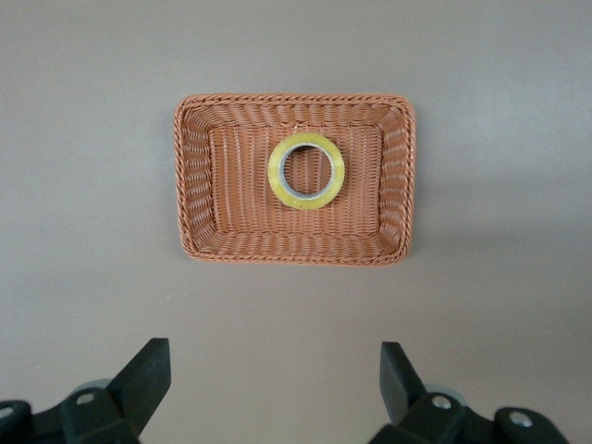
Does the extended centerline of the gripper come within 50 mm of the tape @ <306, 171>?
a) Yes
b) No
b
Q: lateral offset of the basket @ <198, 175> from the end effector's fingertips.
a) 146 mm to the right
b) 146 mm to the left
b
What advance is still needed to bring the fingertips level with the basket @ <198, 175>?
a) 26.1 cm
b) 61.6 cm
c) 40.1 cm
c
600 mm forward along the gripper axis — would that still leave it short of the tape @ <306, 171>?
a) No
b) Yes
a
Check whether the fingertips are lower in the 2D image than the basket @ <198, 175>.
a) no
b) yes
b
